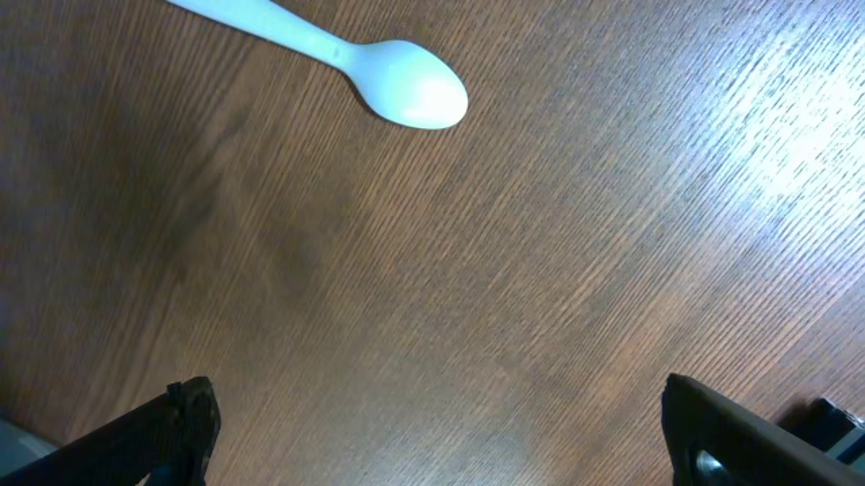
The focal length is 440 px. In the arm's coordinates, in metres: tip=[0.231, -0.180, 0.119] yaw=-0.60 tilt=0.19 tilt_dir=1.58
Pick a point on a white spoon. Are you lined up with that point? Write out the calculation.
White spoon: pixel (410, 87)
Spot straight below the gripper: (458, 243)
Offset right in the picture ≈ -0.022 m
Offset up in the picture ≈ 0.072 m
Picture right, in the arm's axes = (cos(yaw), sin(yaw)) = (cos(-0.60), sin(-0.60)) = (0.825, -0.565)
Picture up, in the arm's axes = (-sin(yaw), cos(yaw)) = (0.565, 0.825)
Move = offset right × picture right + offset up × picture up = -0.022 × (0.825, -0.565) + 0.072 × (0.565, 0.825) = (0.023, 0.072) m
Target = tip + move = (0.231, -0.180) + (0.023, 0.072) = (0.254, -0.108) m
Distance to move = √(0.023² + 0.072²) = 0.076 m
Lined up (within 0.02 m)? 0.076 ≥ 0.02, so no
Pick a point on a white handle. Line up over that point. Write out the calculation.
White handle: pixel (326, 49)
Spot straight below the gripper: (458, 243)
Offset right in the picture ≈ -0.060 m
Offset up in the picture ≈ 0.090 m
Picture right, in the arm's axes = (cos(yaw), sin(yaw)) = (cos(-0.60), sin(-0.60)) = (0.825, -0.565)
Picture up, in the arm's axes = (-sin(yaw), cos(yaw)) = (0.565, 0.825)
Move = offset right × picture right + offset up × picture up = -0.060 × (0.825, -0.565) + 0.090 × (0.565, 0.825) = (0.001, 0.108) m
Target = tip + move = (0.231, -0.180) + (0.001, 0.108) = (0.232, -0.072) m
Distance to move = √(0.001² + 0.108²) = 0.108 m
Lined up already (within 0.02 m)? 0.108 ≥ 0.02, so no
